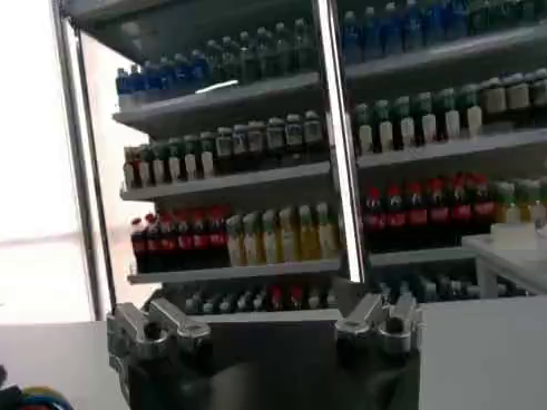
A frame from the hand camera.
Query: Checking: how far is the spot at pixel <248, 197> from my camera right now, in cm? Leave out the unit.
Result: 175.6
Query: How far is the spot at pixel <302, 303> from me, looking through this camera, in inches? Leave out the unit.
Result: 55.5
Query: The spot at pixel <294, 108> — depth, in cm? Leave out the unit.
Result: 161.2
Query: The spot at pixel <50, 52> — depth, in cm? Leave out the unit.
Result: 227.5
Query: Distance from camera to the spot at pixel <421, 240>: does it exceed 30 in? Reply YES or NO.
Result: YES
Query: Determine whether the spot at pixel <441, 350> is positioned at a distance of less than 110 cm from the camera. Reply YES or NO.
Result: YES
